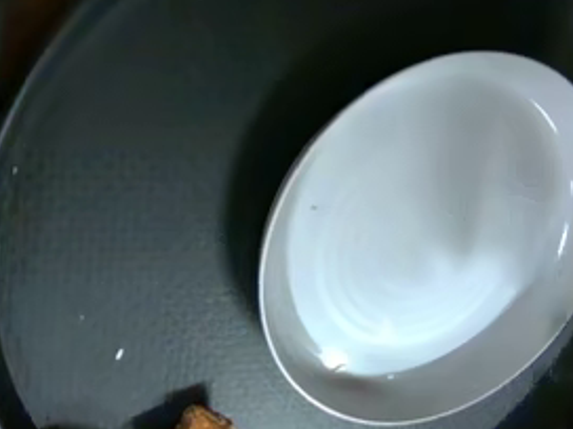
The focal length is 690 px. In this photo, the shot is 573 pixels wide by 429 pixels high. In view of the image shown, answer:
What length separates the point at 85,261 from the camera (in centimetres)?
28.4

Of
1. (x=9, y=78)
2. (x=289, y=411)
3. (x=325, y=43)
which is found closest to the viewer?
(x=9, y=78)

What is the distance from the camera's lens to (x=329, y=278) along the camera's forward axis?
332 mm

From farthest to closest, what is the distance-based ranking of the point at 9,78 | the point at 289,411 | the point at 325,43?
the point at 289,411 → the point at 325,43 → the point at 9,78

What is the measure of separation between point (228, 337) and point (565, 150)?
0.625 ft

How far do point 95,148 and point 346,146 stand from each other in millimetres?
106

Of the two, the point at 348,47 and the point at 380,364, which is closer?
the point at 348,47

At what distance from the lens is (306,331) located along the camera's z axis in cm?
34.1

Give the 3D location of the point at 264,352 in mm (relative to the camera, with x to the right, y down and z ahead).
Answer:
(-12, 68, 336)

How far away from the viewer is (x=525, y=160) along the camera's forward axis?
0.359 metres

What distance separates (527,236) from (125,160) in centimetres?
21.6

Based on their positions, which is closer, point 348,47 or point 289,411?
point 348,47

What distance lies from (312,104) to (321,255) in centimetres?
6.9

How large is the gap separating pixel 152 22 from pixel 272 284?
0.126 metres

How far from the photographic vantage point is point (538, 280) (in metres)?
0.393

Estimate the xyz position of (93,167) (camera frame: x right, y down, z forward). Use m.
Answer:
(-0.079, -0.020, 0.273)

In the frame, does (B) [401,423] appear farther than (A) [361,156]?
Yes

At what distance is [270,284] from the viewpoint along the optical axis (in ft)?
1.029

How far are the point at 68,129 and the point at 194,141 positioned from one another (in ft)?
0.174

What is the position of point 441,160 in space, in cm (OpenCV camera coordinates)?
(6.8, -2.4, 33.1)

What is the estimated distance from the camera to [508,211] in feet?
1.199

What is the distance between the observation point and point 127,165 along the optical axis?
27.8cm

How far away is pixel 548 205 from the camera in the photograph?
0.377 meters
